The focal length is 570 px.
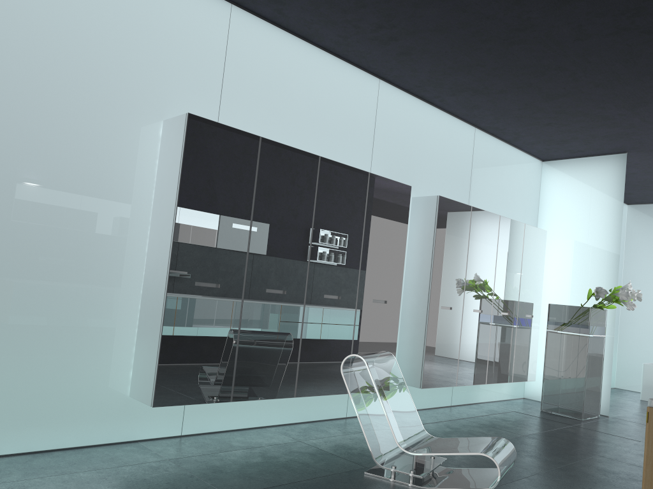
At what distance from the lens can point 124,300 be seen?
14.4ft

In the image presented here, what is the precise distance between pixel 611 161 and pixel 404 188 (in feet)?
13.4

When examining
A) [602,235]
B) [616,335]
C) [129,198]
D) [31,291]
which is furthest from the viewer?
[616,335]

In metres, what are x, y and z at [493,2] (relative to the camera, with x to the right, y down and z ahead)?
(1.35, -2.05, 4.56)

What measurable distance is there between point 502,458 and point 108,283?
10.3 feet

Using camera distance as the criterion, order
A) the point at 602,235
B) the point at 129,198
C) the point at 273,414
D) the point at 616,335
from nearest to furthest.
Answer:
the point at 129,198, the point at 273,414, the point at 602,235, the point at 616,335

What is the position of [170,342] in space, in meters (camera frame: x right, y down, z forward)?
(-1.16, 0.64, 4.22)

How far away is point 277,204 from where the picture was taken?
16.0 feet

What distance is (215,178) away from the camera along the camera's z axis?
4.46 m

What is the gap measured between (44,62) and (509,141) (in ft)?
20.6

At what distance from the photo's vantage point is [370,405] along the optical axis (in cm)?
455

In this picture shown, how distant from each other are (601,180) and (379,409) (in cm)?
572

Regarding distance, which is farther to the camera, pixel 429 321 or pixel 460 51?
pixel 429 321

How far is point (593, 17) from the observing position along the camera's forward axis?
15.2ft

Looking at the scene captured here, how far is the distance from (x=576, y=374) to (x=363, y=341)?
3.56m

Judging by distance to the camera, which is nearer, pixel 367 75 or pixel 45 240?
pixel 45 240

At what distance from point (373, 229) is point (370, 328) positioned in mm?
1004

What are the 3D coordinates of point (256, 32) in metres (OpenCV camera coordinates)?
(-0.64, -2.06, 5.18)

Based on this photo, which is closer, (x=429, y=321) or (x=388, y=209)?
(x=388, y=209)

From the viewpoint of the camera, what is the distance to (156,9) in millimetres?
4503

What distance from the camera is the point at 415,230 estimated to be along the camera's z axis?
669cm

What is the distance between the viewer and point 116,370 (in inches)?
171

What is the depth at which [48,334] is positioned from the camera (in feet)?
13.1
